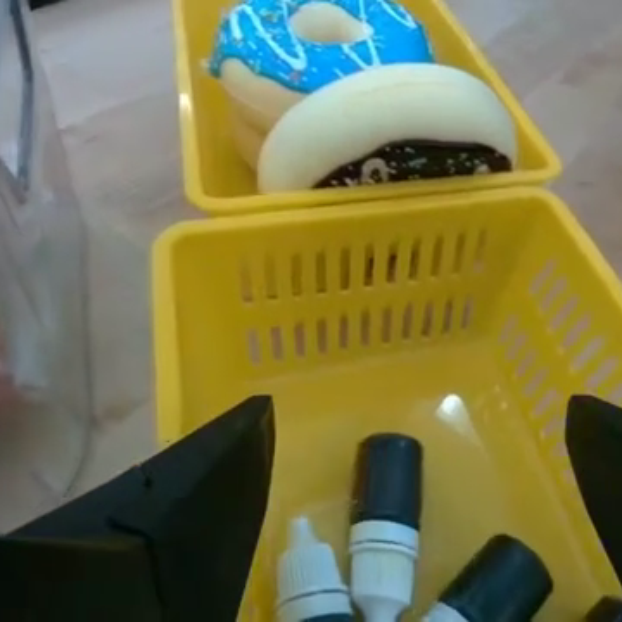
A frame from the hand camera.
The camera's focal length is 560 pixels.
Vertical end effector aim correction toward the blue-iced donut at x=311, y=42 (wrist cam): Up.
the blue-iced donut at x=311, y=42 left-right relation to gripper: Left.
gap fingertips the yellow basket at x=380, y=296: 6.7cm.
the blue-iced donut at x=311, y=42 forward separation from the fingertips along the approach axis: 12.1cm.
